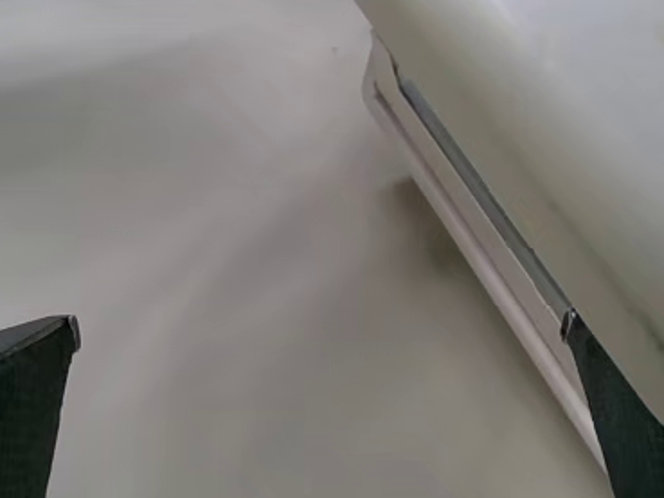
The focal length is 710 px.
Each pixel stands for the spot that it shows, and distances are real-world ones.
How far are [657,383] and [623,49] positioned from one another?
3.3cm

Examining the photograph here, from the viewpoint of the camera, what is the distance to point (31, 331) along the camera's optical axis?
8.4 centimetres

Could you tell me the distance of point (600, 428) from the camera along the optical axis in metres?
0.085

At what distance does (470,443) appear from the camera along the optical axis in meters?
0.190

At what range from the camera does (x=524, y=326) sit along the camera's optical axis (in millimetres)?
184

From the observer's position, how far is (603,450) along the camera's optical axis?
0.086m

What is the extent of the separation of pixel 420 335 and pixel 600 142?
152 millimetres

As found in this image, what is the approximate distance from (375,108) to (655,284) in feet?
0.558

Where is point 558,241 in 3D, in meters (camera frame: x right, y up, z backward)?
(0.023, 0.001, -0.073)

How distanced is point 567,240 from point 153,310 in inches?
5.89

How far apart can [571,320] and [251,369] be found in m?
0.122

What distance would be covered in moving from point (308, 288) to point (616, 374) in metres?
0.146

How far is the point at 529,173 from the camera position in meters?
0.071

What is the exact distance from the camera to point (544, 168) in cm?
6.9

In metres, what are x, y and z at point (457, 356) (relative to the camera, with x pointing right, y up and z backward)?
(0.037, -0.032, -0.211)

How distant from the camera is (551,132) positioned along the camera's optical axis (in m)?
0.069

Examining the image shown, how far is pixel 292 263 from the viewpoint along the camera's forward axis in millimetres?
224

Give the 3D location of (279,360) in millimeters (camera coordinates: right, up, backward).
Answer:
(-15, -31, -198)
